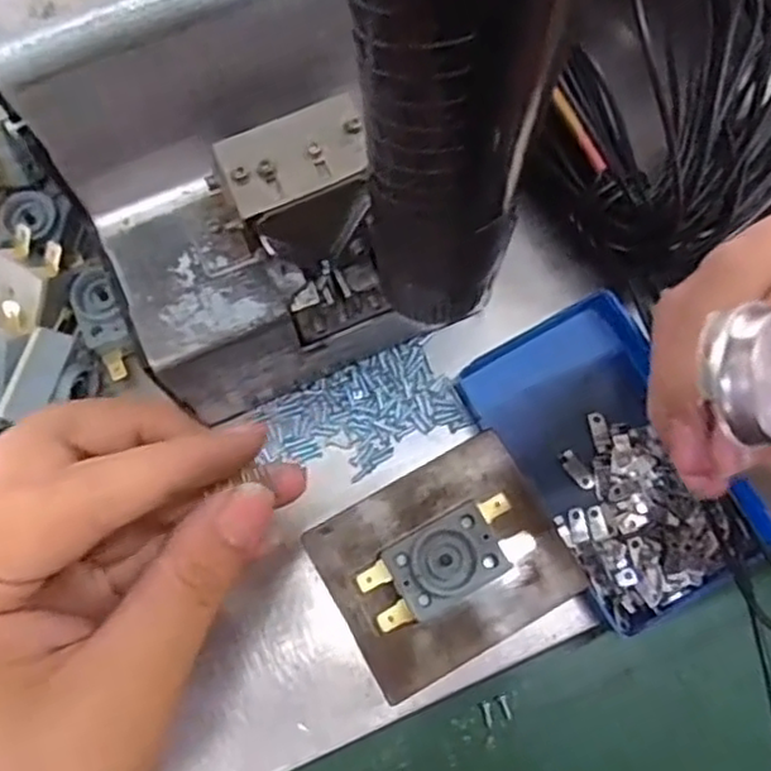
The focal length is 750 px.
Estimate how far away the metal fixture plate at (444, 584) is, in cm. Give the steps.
Endpoints: (347, 625), (545, 511)
Physical span ≈ 7.9 cm
Span in pixels = √((545 - 347)² + (625 - 511)²) = 228 px
Distance = focal length × physical span / span in pixels = 750 × 7.9 / 228 = 26.0 cm
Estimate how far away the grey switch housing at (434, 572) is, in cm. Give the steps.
Endpoints: (375, 625), (526, 532)
Physical span ≈ 5.9 cm
Span in pixels = √((526 - 375)² + (625 - 532)²) = 177 px
Distance = focal length × physical span / span in pixels = 750 × 5.9 / 177 = 25.0 cm
